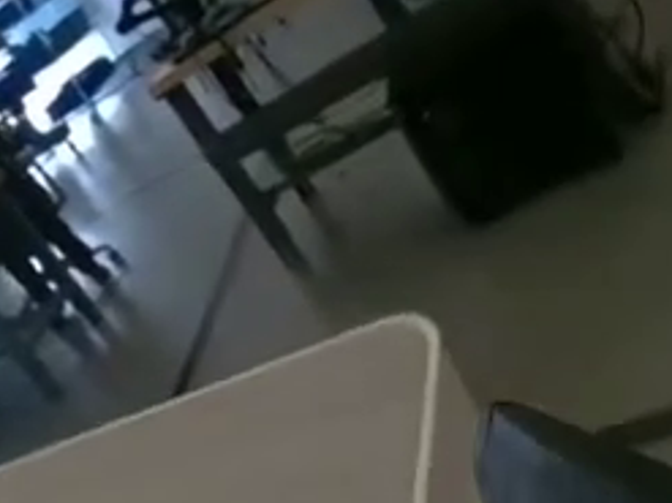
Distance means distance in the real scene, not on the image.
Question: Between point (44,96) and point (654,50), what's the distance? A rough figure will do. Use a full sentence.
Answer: The distance of point (44,96) from point (654,50) is about 3.1 metres.

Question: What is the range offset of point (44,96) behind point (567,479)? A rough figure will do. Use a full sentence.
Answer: Along the optical axis, point (44,96) is offset behind point (567,479) by 4.8 metres.

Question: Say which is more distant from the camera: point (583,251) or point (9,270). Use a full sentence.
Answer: Of the pair point (583,251) and point (9,270), the one farther out is point (9,270).

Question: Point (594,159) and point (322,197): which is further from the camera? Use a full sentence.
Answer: Of point (594,159) and point (322,197), the one farther from the camera is point (322,197).

